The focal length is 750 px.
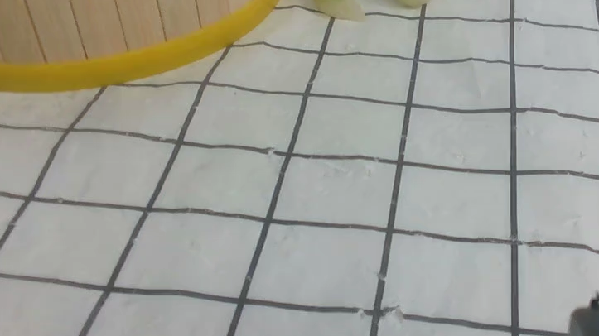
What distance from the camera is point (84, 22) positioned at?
1.113ft

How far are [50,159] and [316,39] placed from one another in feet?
0.466

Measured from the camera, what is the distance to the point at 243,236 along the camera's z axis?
0.291m

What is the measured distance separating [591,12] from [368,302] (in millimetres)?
230

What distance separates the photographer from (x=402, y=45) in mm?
383

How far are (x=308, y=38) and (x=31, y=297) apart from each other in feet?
0.618

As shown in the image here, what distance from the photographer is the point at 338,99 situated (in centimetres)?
35.2

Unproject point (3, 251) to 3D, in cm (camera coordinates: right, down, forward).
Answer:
(-10.9, 3.1, 29.6)

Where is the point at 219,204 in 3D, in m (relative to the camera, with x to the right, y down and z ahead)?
(-0.031, 0.015, 0.306)

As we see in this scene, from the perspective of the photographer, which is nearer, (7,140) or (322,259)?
(322,259)

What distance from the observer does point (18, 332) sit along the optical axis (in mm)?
266

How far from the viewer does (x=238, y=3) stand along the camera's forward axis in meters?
0.378

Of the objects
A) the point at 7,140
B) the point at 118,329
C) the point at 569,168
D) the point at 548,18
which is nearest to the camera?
the point at 118,329

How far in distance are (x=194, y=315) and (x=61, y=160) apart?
0.349ft

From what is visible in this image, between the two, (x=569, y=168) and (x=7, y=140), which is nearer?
(x=569, y=168)

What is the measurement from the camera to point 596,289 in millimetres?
257

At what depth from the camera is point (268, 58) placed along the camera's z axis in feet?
1.249

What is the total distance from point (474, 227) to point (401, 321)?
5.4 centimetres

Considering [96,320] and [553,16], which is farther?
[553,16]

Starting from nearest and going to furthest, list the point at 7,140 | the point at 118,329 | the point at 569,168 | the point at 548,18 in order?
the point at 118,329 < the point at 569,168 < the point at 7,140 < the point at 548,18

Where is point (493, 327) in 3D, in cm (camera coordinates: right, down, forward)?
(6.6, 5.5, 25.0)

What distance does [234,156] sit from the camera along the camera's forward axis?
1.071 ft

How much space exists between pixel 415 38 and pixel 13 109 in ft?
0.638
